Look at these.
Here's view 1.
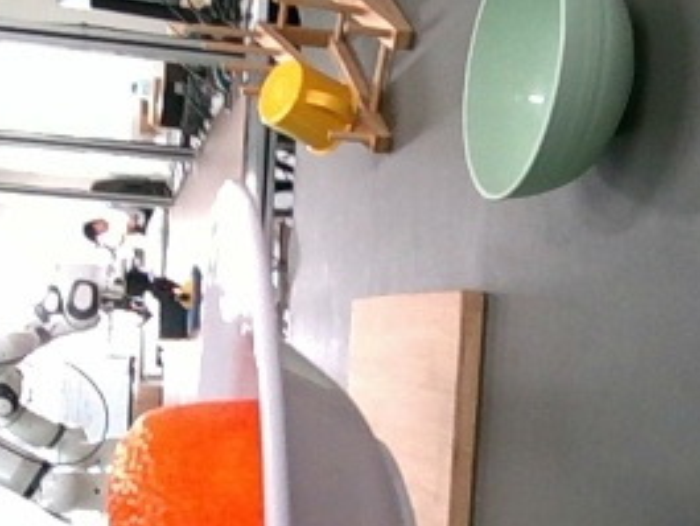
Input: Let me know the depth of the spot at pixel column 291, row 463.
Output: approx. 16.7 cm
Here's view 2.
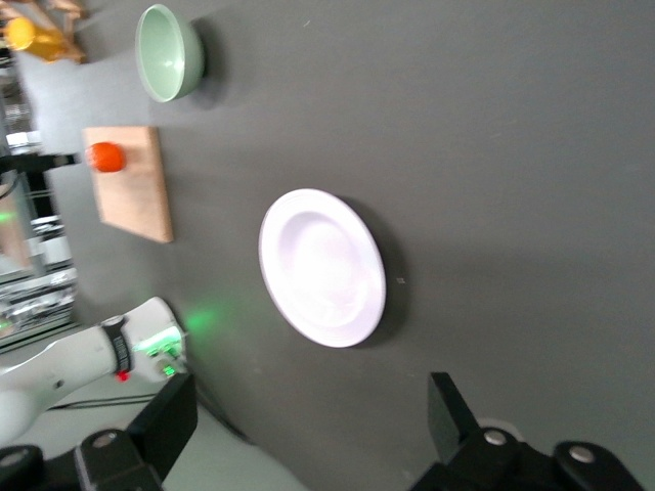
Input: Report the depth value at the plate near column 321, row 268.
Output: approx. 55.4 cm
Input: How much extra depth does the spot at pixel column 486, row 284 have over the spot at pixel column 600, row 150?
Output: approx. 9.4 cm
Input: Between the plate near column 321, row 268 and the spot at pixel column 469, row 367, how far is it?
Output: approx. 22.7 cm
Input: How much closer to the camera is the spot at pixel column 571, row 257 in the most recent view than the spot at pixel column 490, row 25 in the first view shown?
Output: 24.3 cm
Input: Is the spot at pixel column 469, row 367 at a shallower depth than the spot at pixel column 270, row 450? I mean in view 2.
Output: yes
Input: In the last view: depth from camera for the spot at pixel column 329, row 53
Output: approx. 46.7 cm
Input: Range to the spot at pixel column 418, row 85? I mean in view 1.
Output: approx. 91.0 cm
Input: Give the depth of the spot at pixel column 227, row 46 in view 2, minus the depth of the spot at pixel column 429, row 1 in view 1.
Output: -31.5 cm
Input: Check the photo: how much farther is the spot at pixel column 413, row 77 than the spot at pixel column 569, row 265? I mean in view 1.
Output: approx. 33.9 cm
